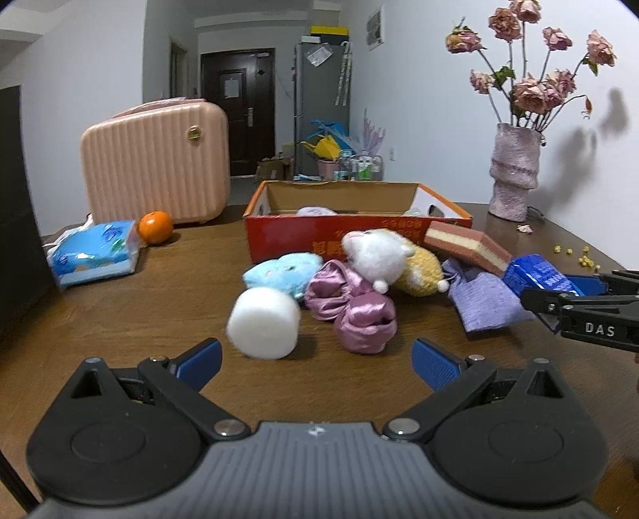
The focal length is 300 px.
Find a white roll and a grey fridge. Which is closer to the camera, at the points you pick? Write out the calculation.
White roll: at (264, 322), depth ≈ 23.5 cm
Grey fridge: at (322, 107), depth ≈ 276.3 cm
Depths: 23.5 < 276.3
Answer: white roll
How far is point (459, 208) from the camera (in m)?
0.434
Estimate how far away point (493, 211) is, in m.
0.668
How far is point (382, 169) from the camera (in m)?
2.099
